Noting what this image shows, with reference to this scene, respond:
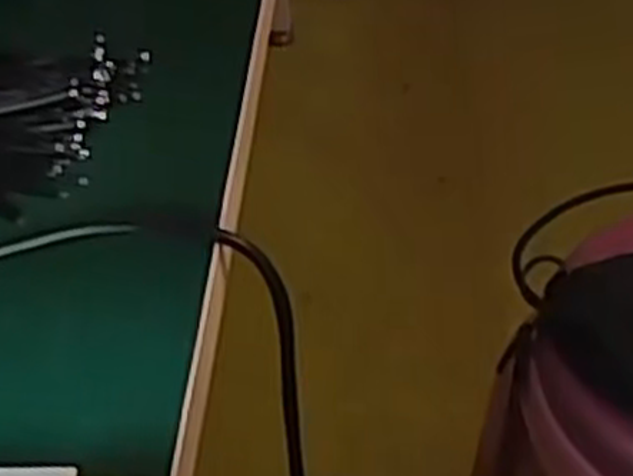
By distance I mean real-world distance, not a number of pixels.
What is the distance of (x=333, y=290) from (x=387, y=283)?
0.080 metres

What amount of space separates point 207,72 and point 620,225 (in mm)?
321

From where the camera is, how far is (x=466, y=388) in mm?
1524

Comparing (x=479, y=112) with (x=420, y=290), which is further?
(x=479, y=112)

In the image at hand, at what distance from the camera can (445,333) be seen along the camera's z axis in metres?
1.510

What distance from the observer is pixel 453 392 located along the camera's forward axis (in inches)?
59.68

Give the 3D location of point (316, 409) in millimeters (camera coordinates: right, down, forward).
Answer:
(0, 223, 1444)

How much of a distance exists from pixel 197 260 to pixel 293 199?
3.328ft

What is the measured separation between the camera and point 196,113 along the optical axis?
2.471 feet

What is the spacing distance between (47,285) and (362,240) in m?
1.095

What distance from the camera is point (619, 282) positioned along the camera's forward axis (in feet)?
2.310

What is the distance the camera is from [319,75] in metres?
1.860

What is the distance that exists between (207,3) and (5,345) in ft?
1.324

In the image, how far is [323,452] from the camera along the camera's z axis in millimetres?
1447

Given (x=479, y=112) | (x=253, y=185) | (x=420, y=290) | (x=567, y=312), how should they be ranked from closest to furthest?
(x=567, y=312) → (x=253, y=185) → (x=420, y=290) → (x=479, y=112)

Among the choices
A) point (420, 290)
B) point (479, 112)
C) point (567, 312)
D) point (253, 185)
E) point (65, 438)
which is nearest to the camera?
point (65, 438)

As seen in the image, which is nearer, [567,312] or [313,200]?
[567,312]

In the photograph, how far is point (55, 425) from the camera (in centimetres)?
33.5

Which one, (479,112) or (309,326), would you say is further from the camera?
(479,112)

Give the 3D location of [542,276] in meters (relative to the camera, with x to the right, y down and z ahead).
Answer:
(0.149, 0.025, 0.733)

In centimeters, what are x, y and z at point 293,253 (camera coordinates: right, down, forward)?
(-2.9, 2.0, 140.6)

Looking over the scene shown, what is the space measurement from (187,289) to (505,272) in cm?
120.5

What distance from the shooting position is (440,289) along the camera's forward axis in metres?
1.503
